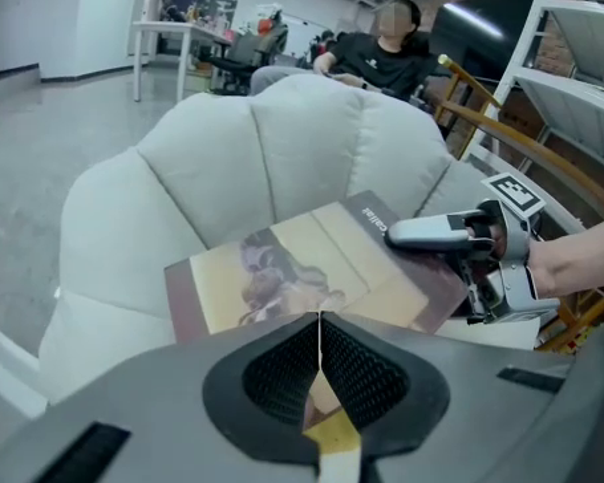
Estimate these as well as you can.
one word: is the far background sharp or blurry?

Blurry

Estimate the camera's range to the spot near (388, 55). Answer in millimetres. Roughly is fine.

789 mm

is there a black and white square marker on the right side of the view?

Yes, near the hand-worn device.

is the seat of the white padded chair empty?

No, there's a flat printed item with a picture on it lying there.

